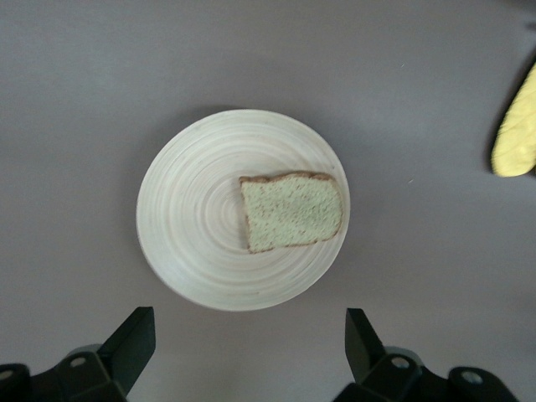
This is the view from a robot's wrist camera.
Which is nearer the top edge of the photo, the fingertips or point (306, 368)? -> The fingertips.
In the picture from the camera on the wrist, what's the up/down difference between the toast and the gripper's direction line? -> 26 mm up.
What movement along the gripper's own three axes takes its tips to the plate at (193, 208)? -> 102 mm left / 29 mm up / 308 mm forward.
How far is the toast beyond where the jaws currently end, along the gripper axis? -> ~317 mm.
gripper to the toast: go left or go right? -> Right.
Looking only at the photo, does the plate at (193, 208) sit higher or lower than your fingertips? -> Higher.
